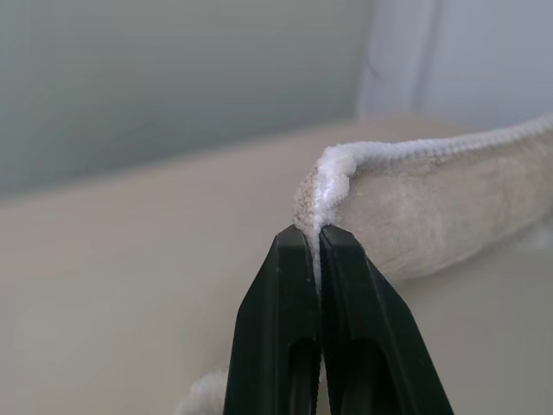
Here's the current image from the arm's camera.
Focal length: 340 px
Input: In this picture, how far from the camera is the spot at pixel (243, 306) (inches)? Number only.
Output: 2.7
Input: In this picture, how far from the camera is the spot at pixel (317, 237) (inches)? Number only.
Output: 3.5
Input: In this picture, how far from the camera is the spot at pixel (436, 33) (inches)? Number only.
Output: 35.3
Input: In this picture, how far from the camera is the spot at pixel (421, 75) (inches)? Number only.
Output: 37.7
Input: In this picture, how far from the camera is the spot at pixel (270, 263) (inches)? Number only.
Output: 2.9
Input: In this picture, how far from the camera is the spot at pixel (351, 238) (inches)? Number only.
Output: 3.3
